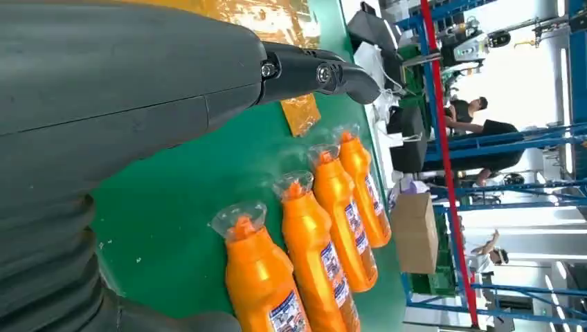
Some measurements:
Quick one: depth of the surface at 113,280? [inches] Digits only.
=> 10.0
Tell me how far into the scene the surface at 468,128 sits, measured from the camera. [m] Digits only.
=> 2.383
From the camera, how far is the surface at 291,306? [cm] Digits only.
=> 36.3
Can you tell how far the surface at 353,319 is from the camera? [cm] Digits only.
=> 46.7
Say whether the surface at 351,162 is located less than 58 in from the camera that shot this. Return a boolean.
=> True
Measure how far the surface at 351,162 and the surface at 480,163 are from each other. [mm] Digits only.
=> 2210
